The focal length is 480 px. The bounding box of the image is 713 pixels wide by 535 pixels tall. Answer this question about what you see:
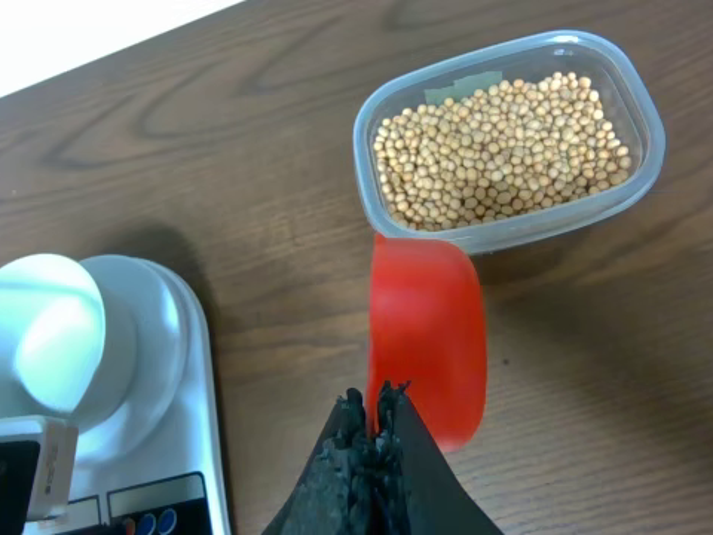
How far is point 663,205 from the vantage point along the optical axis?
0.997 ft

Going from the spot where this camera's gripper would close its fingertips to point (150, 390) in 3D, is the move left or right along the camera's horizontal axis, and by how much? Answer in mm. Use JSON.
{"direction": "left", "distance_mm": 127}

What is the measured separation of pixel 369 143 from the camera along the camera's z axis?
0.29 metres

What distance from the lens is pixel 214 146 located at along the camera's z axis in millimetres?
403

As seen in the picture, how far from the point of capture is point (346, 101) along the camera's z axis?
1.270 ft

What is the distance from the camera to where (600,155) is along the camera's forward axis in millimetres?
271

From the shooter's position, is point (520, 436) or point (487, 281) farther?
point (487, 281)

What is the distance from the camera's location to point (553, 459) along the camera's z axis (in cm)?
27.0

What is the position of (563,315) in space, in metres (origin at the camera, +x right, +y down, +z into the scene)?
(0.127, 0.030, 0.295)

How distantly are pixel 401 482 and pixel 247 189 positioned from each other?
0.34m

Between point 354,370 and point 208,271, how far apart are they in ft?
0.45

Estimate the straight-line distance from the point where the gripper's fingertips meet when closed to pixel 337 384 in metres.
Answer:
0.22

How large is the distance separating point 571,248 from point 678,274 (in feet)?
0.20

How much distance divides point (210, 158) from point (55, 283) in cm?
15.4

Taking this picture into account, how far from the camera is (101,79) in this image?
46.5cm

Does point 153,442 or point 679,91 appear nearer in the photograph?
point 153,442

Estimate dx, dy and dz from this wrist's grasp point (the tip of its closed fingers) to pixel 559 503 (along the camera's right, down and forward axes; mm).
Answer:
(111, 95, 167)

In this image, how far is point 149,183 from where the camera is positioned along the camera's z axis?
15.97 inches

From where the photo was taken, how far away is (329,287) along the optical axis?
0.34m

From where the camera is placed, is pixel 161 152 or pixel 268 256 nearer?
pixel 268 256

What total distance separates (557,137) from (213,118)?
280 millimetres

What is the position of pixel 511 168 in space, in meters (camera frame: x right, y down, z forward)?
(0.090, -0.057, 0.277)

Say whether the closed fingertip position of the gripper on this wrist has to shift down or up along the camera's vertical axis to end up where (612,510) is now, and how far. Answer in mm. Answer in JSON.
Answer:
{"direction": "down", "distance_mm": 96}

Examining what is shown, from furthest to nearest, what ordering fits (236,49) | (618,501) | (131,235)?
(236,49)
(131,235)
(618,501)

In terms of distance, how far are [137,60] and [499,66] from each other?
0.35 metres

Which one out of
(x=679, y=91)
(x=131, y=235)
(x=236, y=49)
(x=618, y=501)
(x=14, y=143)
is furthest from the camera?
(x=14, y=143)

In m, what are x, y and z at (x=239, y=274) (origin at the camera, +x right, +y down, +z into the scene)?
(-0.086, 0.005, 0.355)
